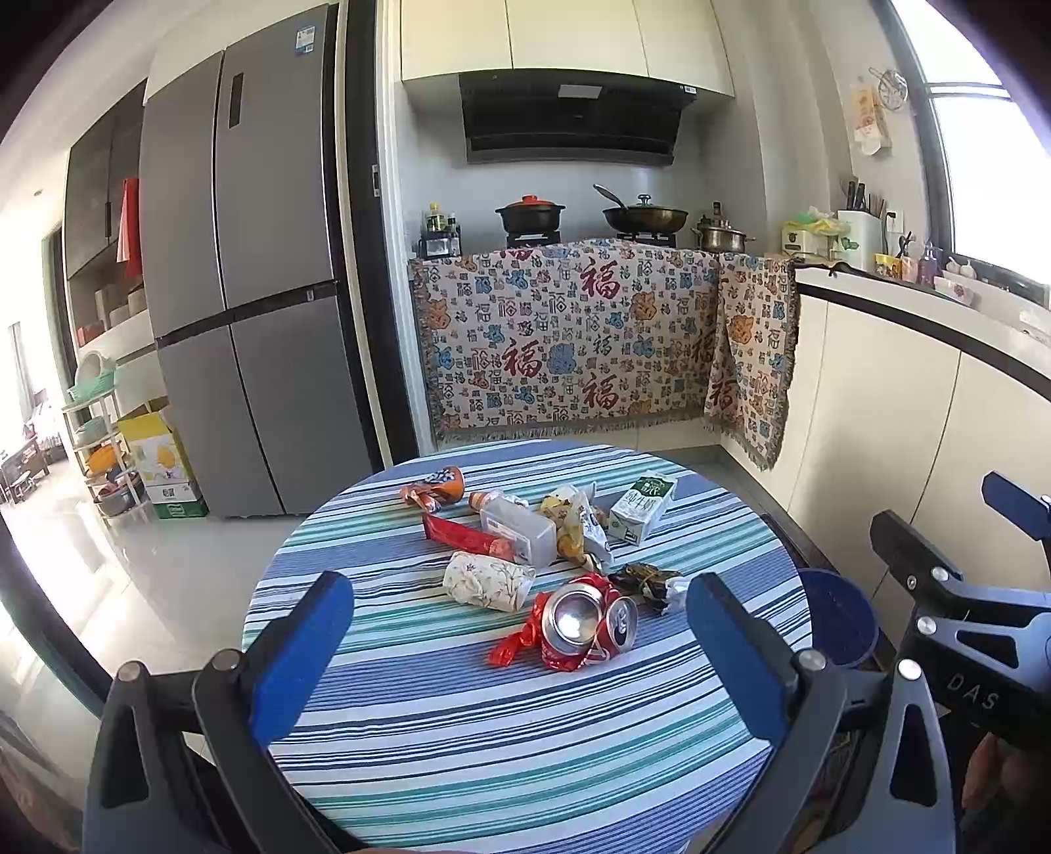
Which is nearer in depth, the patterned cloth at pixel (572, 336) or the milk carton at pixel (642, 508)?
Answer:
the milk carton
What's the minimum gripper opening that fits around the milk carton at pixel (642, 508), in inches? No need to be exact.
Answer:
2 in
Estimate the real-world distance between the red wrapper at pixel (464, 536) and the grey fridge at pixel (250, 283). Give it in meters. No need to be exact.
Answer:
1.11 m
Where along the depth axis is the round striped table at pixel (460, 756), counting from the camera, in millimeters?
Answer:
237 mm
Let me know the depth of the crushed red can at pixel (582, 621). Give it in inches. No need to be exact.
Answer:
12 in
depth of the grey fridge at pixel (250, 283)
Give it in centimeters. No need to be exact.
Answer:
96 cm
